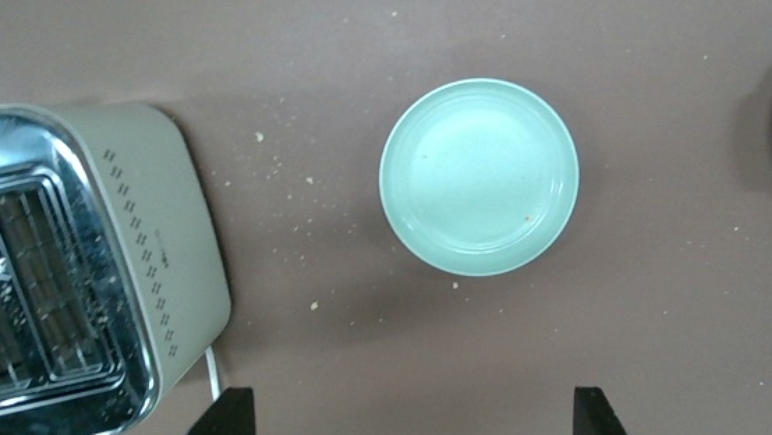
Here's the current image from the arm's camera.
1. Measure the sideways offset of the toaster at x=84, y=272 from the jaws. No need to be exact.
The side-to-side move that centers the gripper on the toaster at x=84, y=272 is 25 centimeters left.
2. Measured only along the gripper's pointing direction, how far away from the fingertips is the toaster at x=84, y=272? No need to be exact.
In the pointing direction, the distance still to close between the jaws and the toaster at x=84, y=272 is 21 centimeters.
